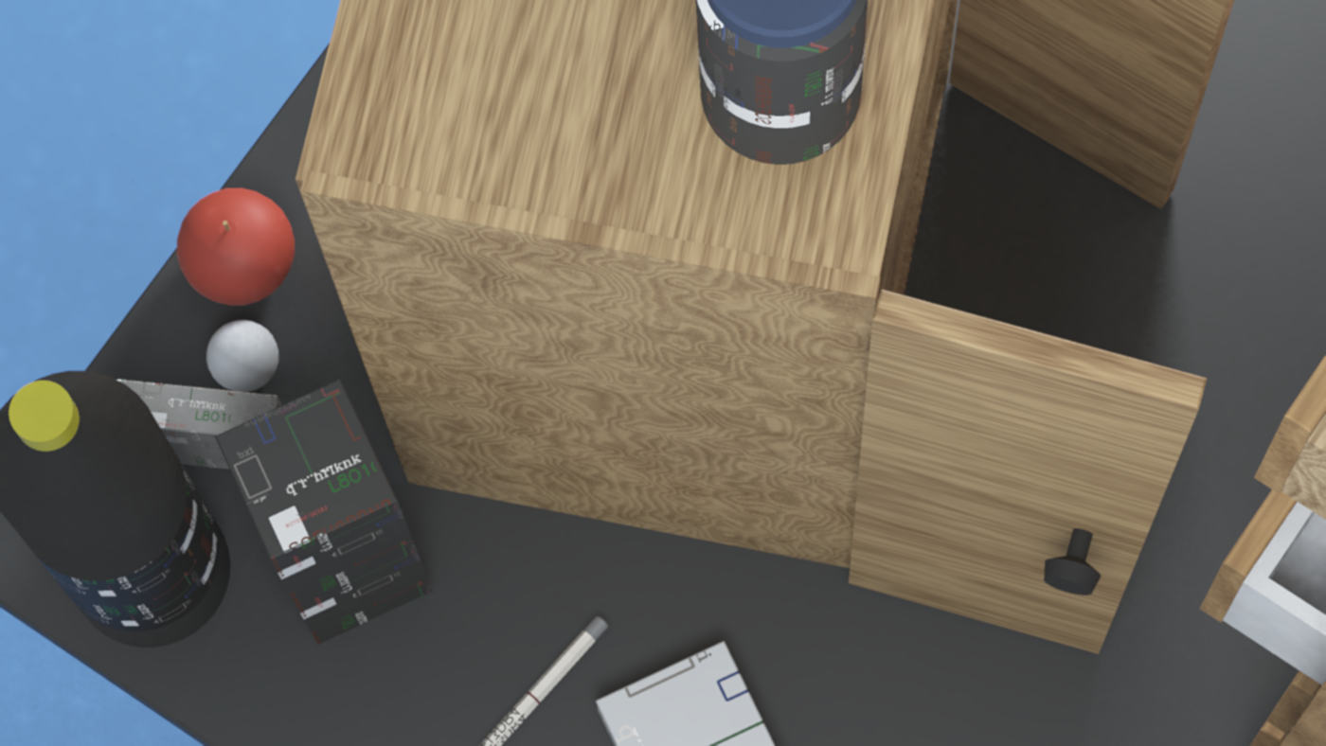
Estimate the true distance between the ball located at 242,356 and the box located at 325,511. Reply in plain English.
Answer: It comes to 0.21 meters.
I want to know how far the bottle located at 110,508 is from the camera. Reply in plain English.
Answer: Looks like 1.72 meters.
Which has the larger depth value, point 952,391 or point 275,248? Reply in plain English.
Answer: The farther one is point 275,248.
Between the bottle located at 110,508 and point 754,234, what's the distance? Reply in plain English.
Answer: Just about 0.39 meters.
